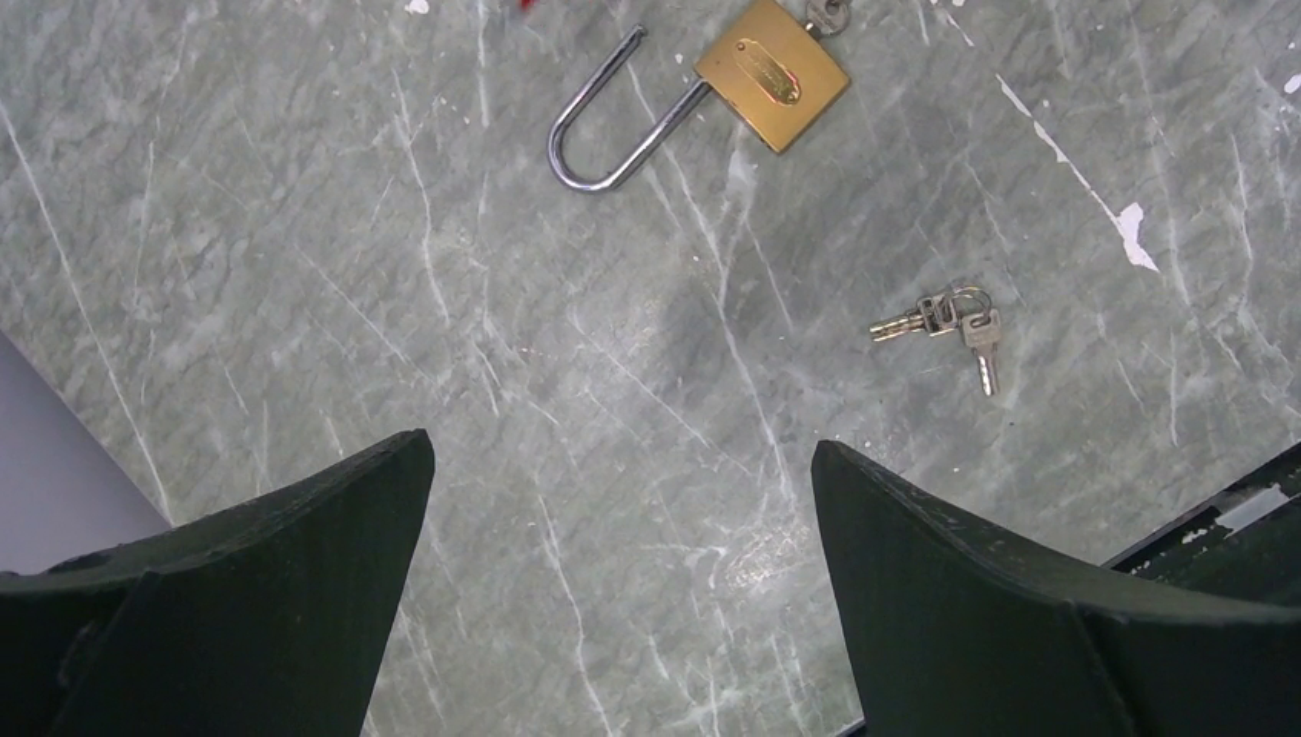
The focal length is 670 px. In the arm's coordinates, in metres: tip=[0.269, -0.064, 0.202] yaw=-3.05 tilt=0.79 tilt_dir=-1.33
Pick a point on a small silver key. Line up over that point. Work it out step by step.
Small silver key: at (982, 329)
Spot straight below the gripper: (697, 365)
Offset right in the picture ≈ 0.135 m
Offset up in the picture ≈ 0.021 m
Picture right, in the arm's axes = (cos(yaw), sin(yaw)) = (cos(-3.05), sin(-3.05)) = (-0.996, -0.091)
Picture up, in the arm's axes = (-sin(yaw), cos(yaw)) = (0.091, -0.996)
Move = offset right × picture right + offset up × picture up = 0.135 × (-0.996, -0.091) + 0.021 × (0.091, -0.996) = (-0.133, -0.033) m
Goal = tip + move = (0.269, -0.064) + (-0.133, -0.033) = (0.136, -0.097) m
Length of the move = √((-0.133)² + (-0.033)²) = 0.137 m
Lined up already (within 0.02 m)? 0.137 ≥ 0.02, so no
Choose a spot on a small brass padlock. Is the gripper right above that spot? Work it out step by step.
Small brass padlock: at (766, 65)
Spot straight below the gripper: (697, 365)
Offset right in the picture ≈ 0.032 m
Offset up in the picture ≈ 0.139 m
Picture right, in the arm's axes = (cos(yaw), sin(yaw)) = (cos(-3.05), sin(-3.05)) = (-0.996, -0.091)
Picture up, in the arm's axes = (-sin(yaw), cos(yaw)) = (0.091, -0.996)
Move = offset right × picture right + offset up × picture up = 0.032 × (-0.996, -0.091) + 0.139 × (0.091, -0.996) = (-0.019, -0.141) m
Goal = tip + move = (0.269, -0.064) + (-0.019, -0.141) = (0.250, -0.205) m
Length of the move = √((-0.019)² + (-0.141)²) = 0.142 m
Lined up (within 0.02 m)? 0.142 ≥ 0.02, so no
